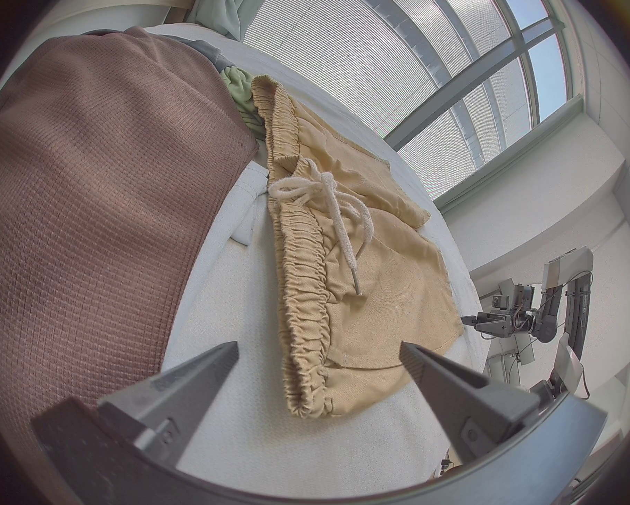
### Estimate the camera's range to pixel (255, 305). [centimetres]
Roughly 10.4 cm

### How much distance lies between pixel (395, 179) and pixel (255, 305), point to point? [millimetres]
Roughly 587 mm

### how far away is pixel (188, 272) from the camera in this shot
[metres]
Roughly 0.074 m

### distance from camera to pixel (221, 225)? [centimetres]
Roughly 10.2 cm

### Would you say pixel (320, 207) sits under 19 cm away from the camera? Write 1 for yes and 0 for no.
1

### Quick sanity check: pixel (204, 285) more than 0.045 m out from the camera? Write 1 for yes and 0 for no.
1

